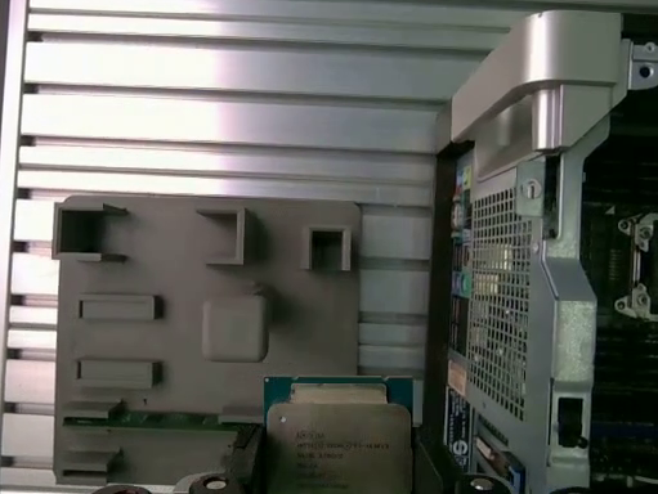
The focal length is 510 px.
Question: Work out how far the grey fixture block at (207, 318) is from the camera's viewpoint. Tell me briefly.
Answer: Maybe 228 mm.

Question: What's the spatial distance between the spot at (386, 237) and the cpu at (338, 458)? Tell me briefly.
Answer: Straight line: 241 mm.

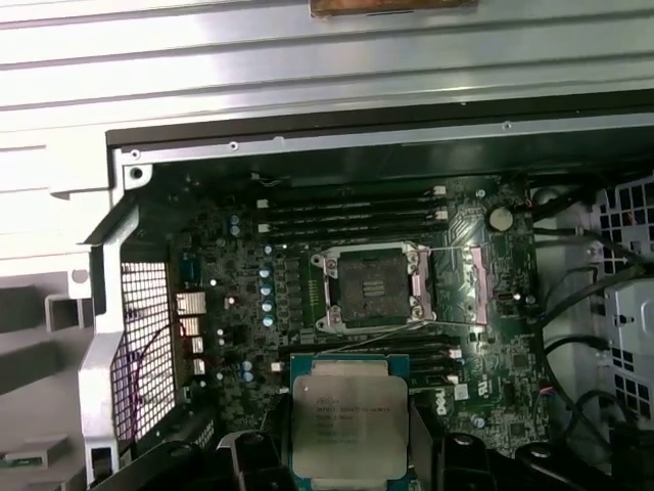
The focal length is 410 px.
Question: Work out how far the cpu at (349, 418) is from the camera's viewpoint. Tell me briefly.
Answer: Maybe 150 mm.

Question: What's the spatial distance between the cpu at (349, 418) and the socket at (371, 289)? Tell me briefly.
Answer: Straight line: 202 mm.

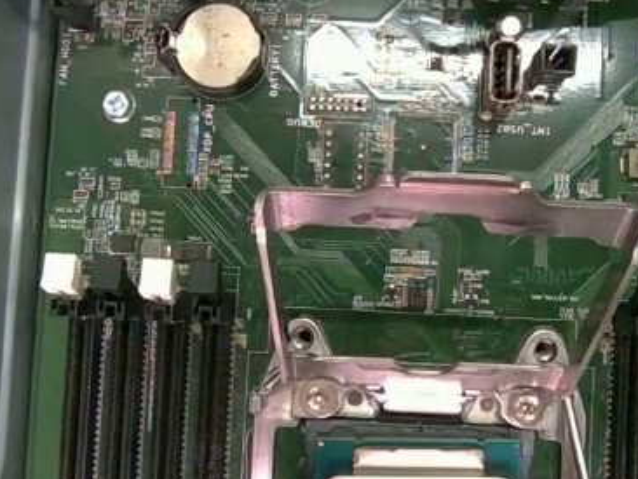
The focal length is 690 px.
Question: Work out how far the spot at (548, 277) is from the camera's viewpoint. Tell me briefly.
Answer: Maybe 157 mm.

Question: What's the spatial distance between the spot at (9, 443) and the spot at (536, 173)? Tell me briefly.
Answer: Straight line: 135 mm.

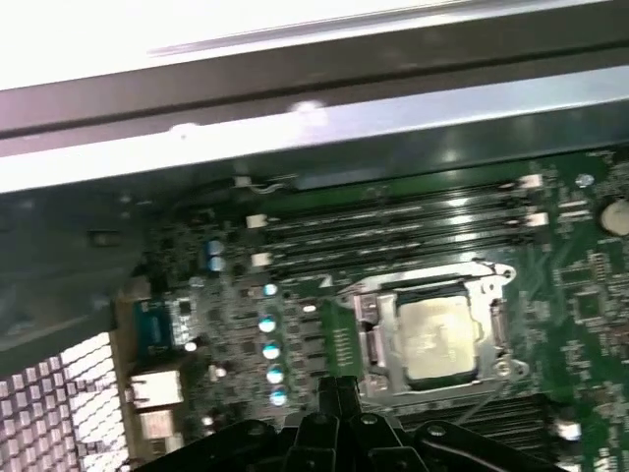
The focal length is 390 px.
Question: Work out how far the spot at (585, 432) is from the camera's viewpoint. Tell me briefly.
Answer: Maybe 225 mm.

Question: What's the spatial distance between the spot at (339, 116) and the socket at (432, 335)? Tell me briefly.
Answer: Straight line: 174 mm.

